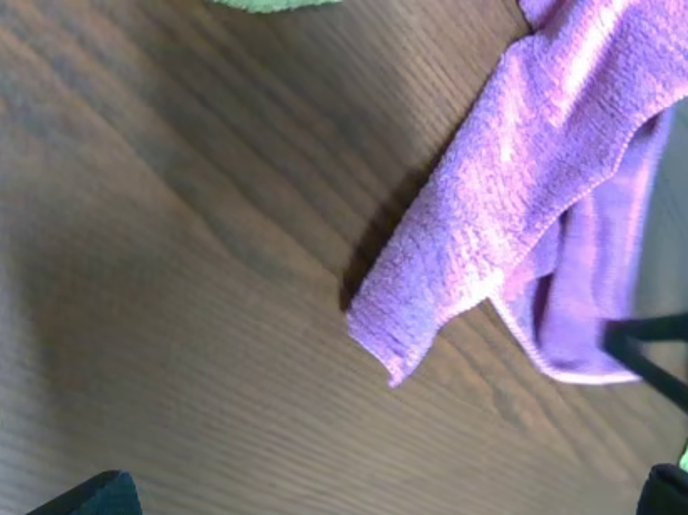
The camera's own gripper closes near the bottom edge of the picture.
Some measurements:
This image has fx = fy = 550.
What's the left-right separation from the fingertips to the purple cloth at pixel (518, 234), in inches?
About 2.7 inches right, I think.
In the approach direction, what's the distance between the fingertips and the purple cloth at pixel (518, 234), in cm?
Around 18.4 centimeters forward.
